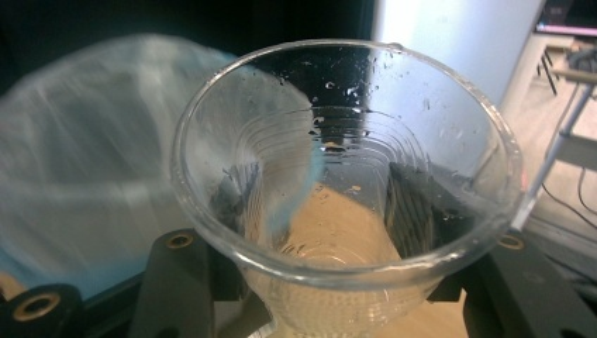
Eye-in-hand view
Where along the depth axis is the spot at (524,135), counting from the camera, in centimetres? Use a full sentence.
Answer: Looking through the camera, the spot at (524,135) is about 236.4cm away.
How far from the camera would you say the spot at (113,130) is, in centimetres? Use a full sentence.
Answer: From the lens, the spot at (113,130) is about 29.2cm away.
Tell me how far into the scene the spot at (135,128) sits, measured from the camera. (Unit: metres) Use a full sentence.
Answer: In camera coordinates, the spot at (135,128) has a depth of 0.300m.
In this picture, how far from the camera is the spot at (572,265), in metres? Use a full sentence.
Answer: The depth of the spot at (572,265) is 1.348m.
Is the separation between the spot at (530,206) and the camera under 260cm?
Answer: yep
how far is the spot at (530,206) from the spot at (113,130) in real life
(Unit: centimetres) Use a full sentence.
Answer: A string stretched from the spot at (113,130) to the spot at (530,206) would measure 189.5cm.
